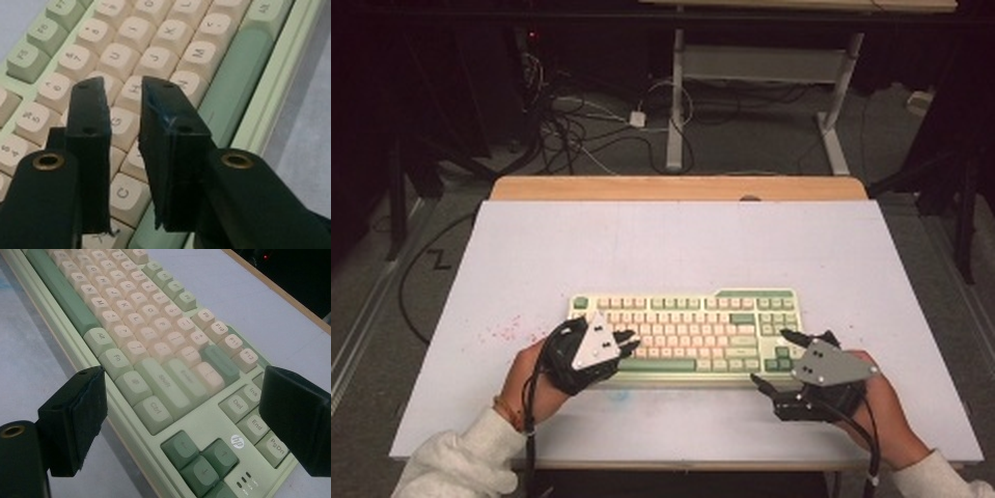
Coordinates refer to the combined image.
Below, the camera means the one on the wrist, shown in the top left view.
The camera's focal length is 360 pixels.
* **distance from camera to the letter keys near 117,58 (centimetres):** 17.7
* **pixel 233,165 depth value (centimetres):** 8.1
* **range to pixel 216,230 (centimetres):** 8.2
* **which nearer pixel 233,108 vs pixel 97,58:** pixel 233,108
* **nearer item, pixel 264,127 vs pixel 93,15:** pixel 264,127
